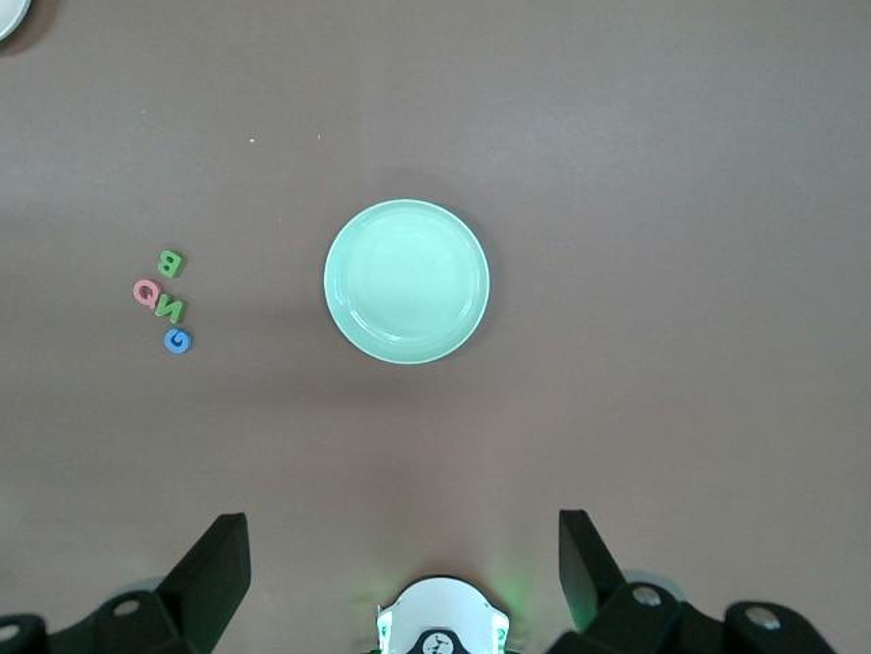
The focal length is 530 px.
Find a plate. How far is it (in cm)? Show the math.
Location: (406, 273)
Edges: (324, 281), (489, 281)
Span in the image = 489 − 324 = 165 px
True span ≈ 19.8 cm
Depth = focal length × true span ÷ span in the image = 530 × 19.8 ÷ 165 = 63.6 cm
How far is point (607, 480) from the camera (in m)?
0.699
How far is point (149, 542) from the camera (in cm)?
75.7
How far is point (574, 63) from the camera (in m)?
0.591
